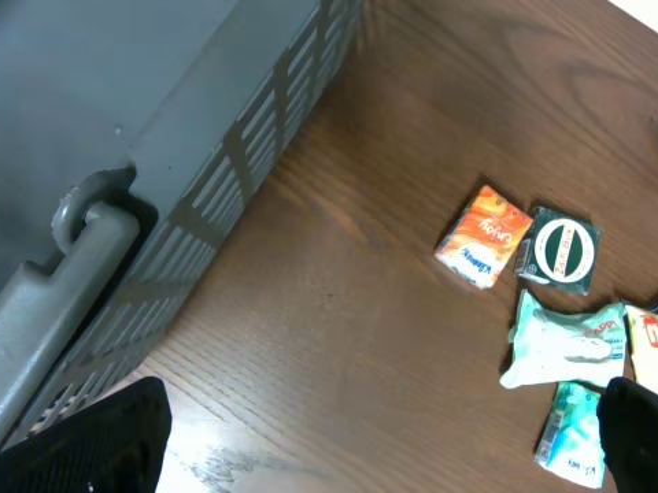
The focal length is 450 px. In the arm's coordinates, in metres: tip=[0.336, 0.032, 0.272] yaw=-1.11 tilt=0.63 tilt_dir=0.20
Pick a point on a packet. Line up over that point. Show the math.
Packet: at (570, 347)
Going straight down, the gripper lands at: (314, 338)
Gap right in the picture: about 0.208 m
Gap up in the picture: about -0.005 m
Picture right, in the arm's axes = (cos(yaw), sin(yaw)) = (cos(-1.11), sin(-1.11)) = (0.445, -0.896)
Picture up, in the arm's axes = (-sin(yaw), cos(yaw)) = (0.896, 0.445)
Move = gap right * picture right + gap up * picture up = 0.208 * (0.445, -0.896) + (-0.005) * (0.896, 0.445) = (0.088, -0.189) m
Goal = tip + move = (0.336, 0.032) + (0.088, -0.189) = (0.424, -0.157) m
Length of the move = sqrt(0.088^2 + (-0.189)^2) = 0.208 m
Lined up before moving (within 0.02 m)? 0.208 >= 0.02, so no
